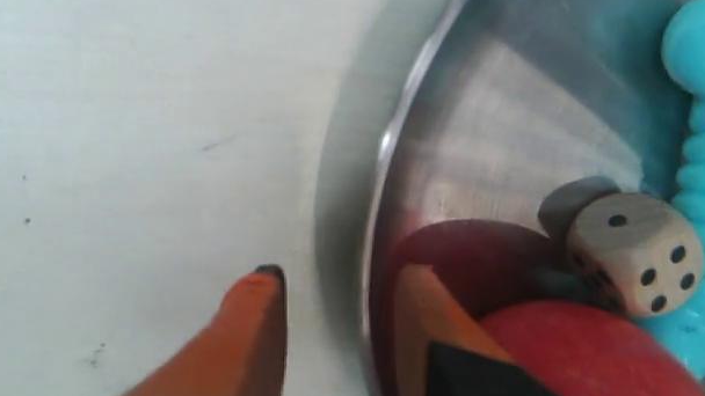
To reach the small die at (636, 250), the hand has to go right.
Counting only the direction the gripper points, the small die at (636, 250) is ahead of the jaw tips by 3 cm.
